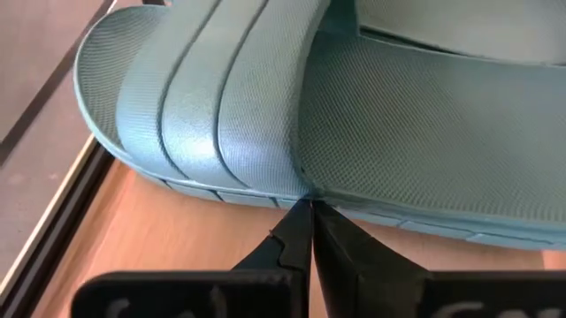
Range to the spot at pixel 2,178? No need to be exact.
118cm
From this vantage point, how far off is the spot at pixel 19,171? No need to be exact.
119cm
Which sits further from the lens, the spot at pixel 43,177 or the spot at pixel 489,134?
the spot at pixel 43,177
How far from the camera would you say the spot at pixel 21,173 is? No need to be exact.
118cm
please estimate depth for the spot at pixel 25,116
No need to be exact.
130cm
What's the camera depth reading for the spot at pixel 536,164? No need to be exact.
12cm
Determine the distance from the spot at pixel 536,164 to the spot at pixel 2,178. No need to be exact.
166cm
